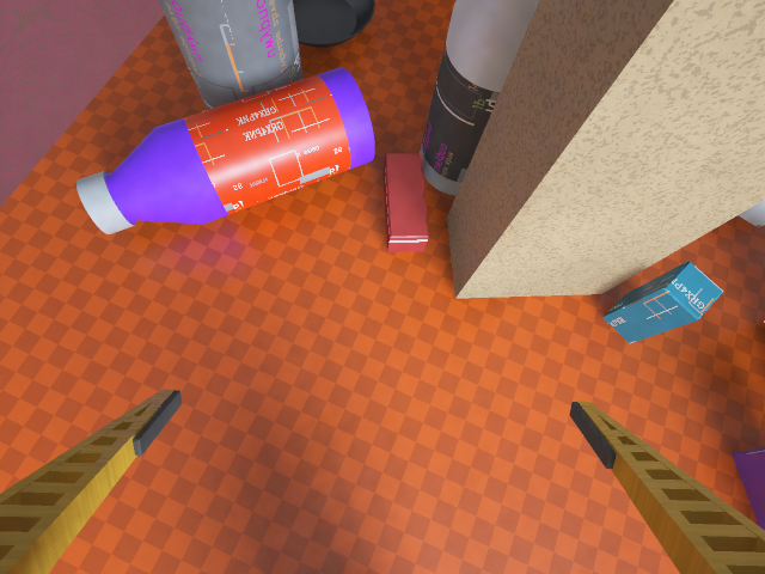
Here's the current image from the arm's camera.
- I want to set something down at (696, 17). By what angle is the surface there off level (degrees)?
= 90
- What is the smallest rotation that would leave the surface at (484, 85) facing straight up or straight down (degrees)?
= 89
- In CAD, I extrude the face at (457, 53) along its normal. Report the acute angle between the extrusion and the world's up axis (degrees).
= 90
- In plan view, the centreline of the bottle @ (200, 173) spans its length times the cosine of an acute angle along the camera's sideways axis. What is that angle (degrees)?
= 26
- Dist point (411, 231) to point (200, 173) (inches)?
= 4
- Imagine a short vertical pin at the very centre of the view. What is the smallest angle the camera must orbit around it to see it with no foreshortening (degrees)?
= 71
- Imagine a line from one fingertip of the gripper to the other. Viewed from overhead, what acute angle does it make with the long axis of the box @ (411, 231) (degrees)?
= 86
